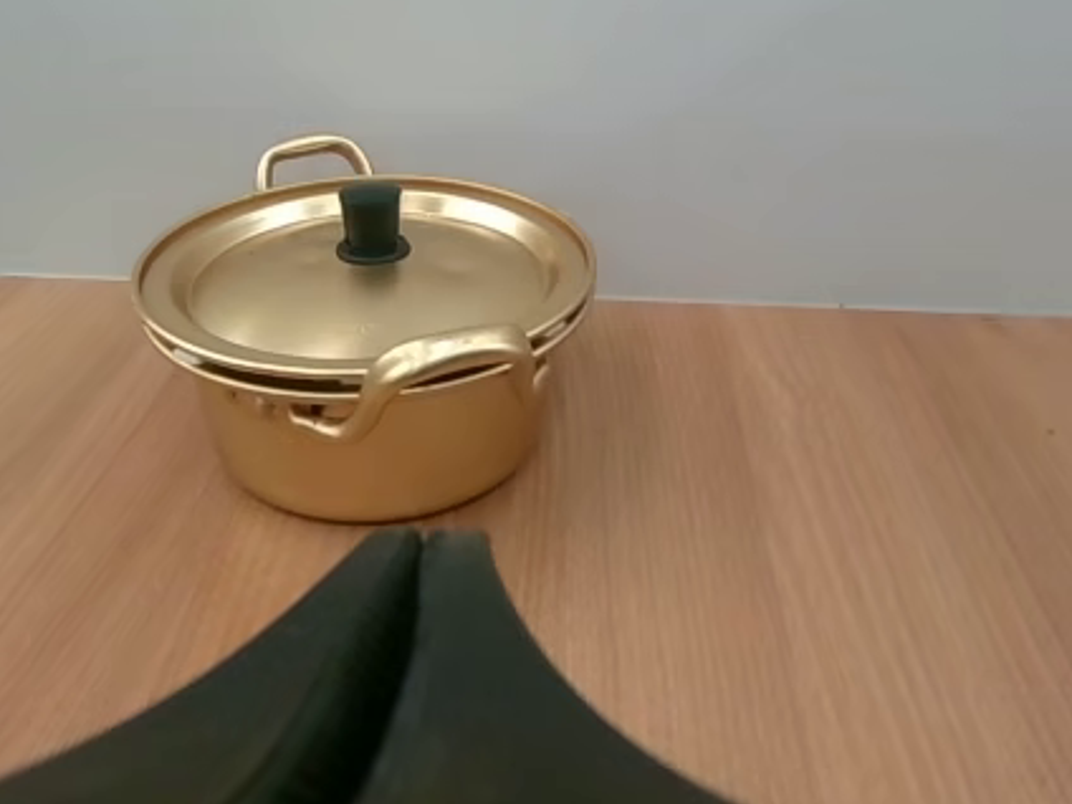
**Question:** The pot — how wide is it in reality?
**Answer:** About 0.16 m.

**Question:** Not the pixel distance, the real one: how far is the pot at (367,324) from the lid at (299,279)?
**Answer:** Somewhere around 0.05 m.

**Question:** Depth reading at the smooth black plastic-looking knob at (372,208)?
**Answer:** That's 0.36 m.

